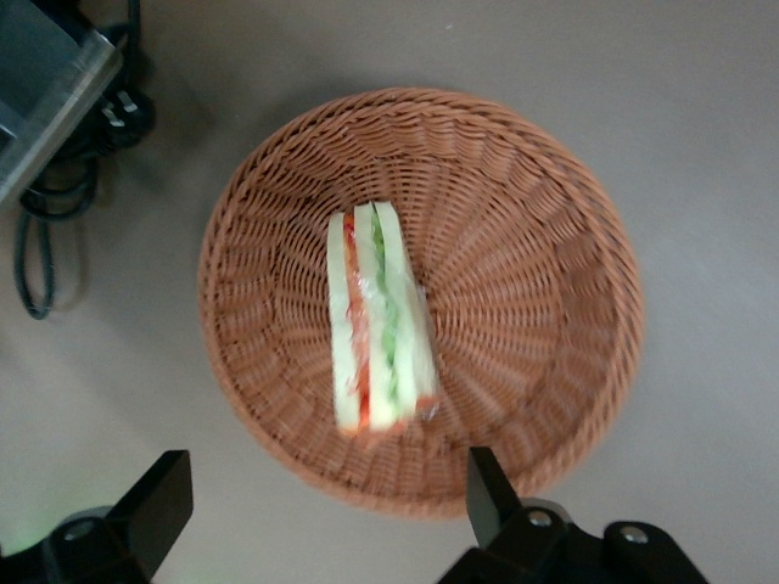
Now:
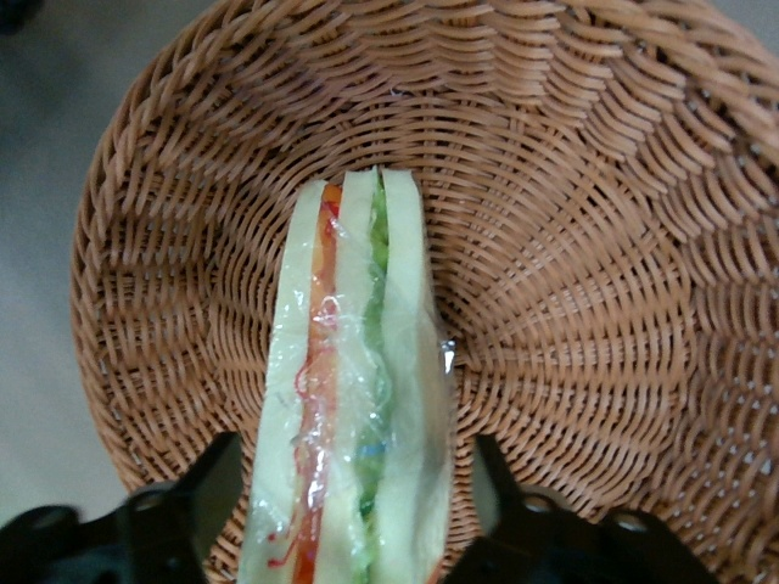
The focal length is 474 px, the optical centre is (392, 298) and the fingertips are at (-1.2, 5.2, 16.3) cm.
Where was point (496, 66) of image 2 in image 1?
[428, 142]
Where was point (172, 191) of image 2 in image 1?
[253, 230]
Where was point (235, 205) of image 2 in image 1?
[287, 233]
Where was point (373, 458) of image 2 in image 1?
[390, 341]
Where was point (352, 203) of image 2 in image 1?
[360, 223]
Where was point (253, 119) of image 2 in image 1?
[298, 183]
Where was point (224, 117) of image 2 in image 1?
[282, 184]
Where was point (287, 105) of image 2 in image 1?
[316, 173]
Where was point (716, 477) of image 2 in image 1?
[588, 356]
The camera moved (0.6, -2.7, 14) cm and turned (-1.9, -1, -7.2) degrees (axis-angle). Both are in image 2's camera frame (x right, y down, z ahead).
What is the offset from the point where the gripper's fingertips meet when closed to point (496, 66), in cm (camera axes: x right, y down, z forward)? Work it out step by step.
Match in image 1: (428, 142)
Lens distortion: small
Without the rotation = (428, 142) rotated by (1.9, 1, 7.2) degrees = (457, 130)
Disparity in y = 130 - 66 = 64 px
Pixels from centre = 130 - 298 = -168 px
Depth = (focal length * move down - pixels from centre * move ahead) / disparity = (474 * (-2.7) - (-168) * 14) / 64 = (-1279.8 - (-2352)) / 64 = 1072.2 / 64 = 16.8 cm
Right of the camera = (x - centre x) * depth / focal length = (496 - 392) * 16.8 / 474 = 3.7 cm
Down from the camera = (y - centre y) * depth / focal length = (66 - 298) * 16.8 / 474 = -8.2 cm
From the fingertips = (right, down, depth) - fingertips = (3.7, -8.2, 16.8) - (-1.2, 5.2, 16.3) = (4.9, -13.4, 0.5) cm
Would closing now pinch that exact spot? no
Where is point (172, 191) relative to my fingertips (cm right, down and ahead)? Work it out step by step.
Match in image 1: (253, 230)
Lens distortion: small
Without the rotation = (253, 230) rotated by (1.9, 1, 7.2) degrees = (272, 198)
Disparity in x = 272 - 172 = 100 px
Pixels from centre = 272 - 392 = -120 px
Depth = (focal length * move right - pixels from centre * move ahead) / disparity = (474 * 0.6 - (-120) * 14) / 100 = (284.4 - (-1680)) / 100 = 1964.4 / 100 = 19.6 cm
Right of the camera = (x - centre x) * depth / focal length = (172 - 392) * 19.6 / 474 = -9.1 cm
Down from the camera = (y - centre y) * depth / focal length = (191 - 298) * 19.6 / 474 = -4.4 cm
From the fingertips = (right, down, depth) - fingertips = (-9.1, -4.4, 19.6) - (-1.2, 5.2, 16.3) = (-7.9, -9.6, 3.3) cm
Would closing now pinch that exact spot? no
